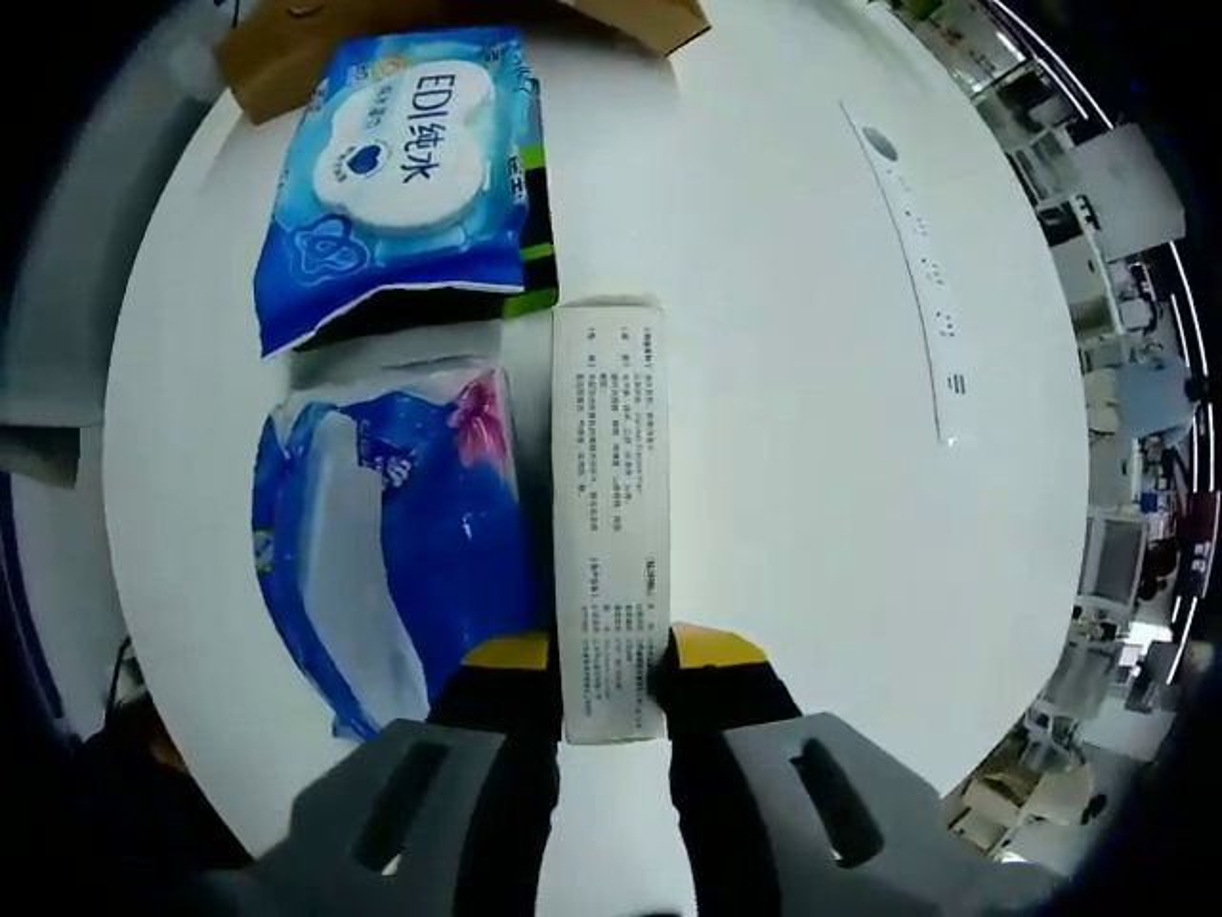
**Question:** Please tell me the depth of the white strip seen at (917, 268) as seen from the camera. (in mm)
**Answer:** About 198 millimetres.

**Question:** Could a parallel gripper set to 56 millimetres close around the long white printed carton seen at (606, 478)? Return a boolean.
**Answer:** True

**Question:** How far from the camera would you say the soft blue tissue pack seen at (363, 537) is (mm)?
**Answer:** About 85 millimetres.

